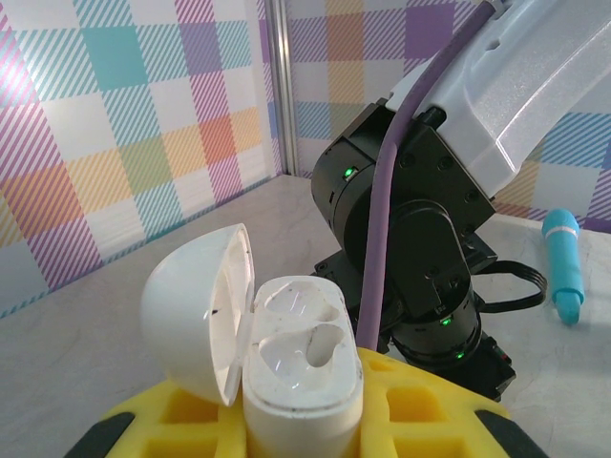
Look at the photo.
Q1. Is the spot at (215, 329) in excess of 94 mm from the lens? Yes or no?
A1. no

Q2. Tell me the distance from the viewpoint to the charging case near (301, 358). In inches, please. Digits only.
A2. 2.7

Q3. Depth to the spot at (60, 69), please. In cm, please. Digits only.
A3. 53.0

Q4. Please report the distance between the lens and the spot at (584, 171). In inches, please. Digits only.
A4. 24.7

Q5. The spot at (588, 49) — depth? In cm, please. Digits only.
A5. 15.5

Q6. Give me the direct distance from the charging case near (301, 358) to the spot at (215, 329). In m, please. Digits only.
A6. 0.017

